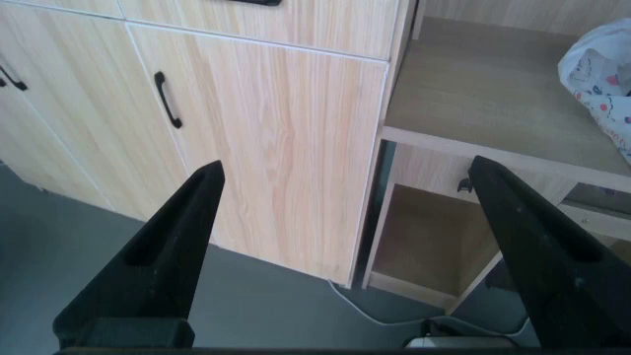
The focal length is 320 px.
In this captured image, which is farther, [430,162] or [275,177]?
[275,177]

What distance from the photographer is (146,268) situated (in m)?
0.080

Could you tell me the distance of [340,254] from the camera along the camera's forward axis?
2.943 feet

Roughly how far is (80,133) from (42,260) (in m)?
0.648

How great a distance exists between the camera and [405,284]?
1008 millimetres

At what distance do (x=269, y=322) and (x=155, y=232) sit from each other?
1.047 meters

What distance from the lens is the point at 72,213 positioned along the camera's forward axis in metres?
1.331

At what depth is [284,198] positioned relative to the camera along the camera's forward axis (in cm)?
78.5

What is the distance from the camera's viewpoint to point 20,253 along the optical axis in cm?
122.1

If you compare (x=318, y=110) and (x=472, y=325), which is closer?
(x=318, y=110)

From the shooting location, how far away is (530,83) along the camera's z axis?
0.627 metres

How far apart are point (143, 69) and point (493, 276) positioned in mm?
1189

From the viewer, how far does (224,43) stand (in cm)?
52.2

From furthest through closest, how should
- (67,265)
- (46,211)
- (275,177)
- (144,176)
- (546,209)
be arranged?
(46,211) > (67,265) > (144,176) > (275,177) > (546,209)

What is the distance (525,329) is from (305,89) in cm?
102.4

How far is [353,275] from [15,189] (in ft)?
4.972

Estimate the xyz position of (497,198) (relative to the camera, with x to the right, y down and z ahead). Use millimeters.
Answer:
(63, 4, 111)

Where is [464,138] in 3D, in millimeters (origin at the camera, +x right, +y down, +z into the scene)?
(246, -79, 528)

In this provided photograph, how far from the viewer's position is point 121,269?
0.079 metres

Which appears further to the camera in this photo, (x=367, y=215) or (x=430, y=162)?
(x=367, y=215)

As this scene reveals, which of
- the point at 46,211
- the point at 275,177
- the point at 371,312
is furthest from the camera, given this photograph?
the point at 46,211

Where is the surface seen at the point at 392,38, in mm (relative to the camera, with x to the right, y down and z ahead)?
(107, -203, 440)

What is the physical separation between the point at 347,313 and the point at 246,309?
1.087 feet
